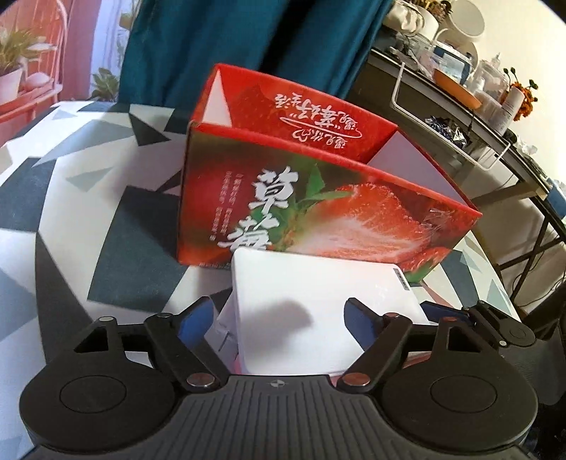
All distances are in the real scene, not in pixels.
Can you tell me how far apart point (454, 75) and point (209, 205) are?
0.913m

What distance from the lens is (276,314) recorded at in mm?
164

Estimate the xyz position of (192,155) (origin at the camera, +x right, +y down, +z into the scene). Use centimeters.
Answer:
(-5.1, -5.0, 14.8)

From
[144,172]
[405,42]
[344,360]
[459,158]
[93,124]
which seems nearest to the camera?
[344,360]

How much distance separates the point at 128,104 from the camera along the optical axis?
0.403 m

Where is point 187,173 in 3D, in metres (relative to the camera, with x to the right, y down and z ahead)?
(-0.057, -0.041, 0.157)

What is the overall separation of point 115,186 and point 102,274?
11.8 centimetres

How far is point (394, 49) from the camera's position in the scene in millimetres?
516

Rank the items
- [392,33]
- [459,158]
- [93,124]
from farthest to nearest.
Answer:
[459,158] > [392,33] > [93,124]

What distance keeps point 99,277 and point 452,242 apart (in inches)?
14.06

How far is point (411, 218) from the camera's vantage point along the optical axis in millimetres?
215

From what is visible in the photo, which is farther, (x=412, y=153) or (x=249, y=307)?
(x=412, y=153)

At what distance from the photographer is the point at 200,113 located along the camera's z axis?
5.86 inches

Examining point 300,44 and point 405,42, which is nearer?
point 300,44

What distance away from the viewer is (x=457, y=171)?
1.014m

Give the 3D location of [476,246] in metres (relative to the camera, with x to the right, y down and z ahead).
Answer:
(0.465, 0.018, 0.492)

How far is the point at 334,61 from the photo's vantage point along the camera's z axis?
0.417 metres

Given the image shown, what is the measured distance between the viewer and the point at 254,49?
370 millimetres

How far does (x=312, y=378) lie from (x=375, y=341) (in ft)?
0.094

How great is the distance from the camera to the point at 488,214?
42.83 inches

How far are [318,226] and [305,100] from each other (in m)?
0.226

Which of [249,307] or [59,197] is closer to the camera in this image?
[249,307]

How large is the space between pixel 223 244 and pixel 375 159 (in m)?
0.323
